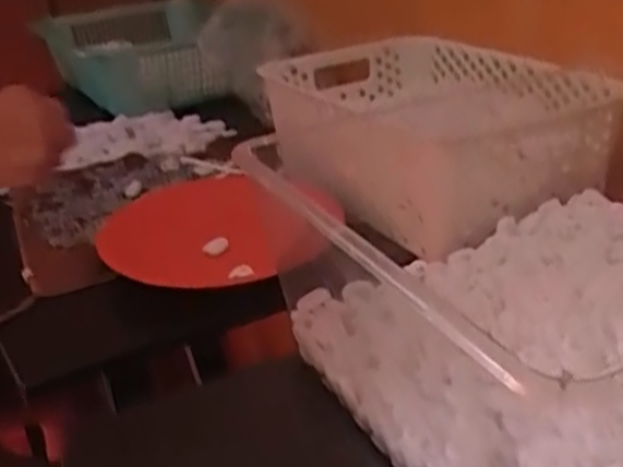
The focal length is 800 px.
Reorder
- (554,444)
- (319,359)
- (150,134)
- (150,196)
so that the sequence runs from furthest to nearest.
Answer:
(150,134), (150,196), (319,359), (554,444)

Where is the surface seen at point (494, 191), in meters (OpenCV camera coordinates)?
(0.151, -0.035, 0.659)

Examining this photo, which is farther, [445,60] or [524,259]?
[445,60]

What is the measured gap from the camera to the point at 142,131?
1.03 metres

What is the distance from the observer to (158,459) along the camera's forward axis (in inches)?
21.74

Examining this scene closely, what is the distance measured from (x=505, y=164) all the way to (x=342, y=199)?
0.14 m

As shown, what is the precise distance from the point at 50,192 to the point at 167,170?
4.90 inches

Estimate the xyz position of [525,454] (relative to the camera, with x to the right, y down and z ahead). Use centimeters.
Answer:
(9.7, 10.0, 36.1)

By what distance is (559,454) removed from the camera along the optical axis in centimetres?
35.0

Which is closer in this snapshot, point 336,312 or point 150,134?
point 336,312

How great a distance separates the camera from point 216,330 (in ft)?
1.94

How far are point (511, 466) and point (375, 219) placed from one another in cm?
33.0

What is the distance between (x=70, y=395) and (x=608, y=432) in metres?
0.35

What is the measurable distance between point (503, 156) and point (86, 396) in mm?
372

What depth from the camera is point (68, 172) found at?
33.16 inches

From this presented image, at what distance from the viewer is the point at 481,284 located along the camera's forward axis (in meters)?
0.52

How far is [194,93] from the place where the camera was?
1.14 m

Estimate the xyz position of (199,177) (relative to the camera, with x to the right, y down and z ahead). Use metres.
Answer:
(-0.117, -0.058, 0.823)

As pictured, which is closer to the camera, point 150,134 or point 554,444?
point 554,444

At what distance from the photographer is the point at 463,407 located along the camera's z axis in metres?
0.39

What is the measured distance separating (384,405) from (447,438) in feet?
0.16

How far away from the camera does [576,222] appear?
21.80 inches

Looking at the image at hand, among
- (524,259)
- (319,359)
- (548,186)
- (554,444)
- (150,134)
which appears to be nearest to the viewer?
(554,444)
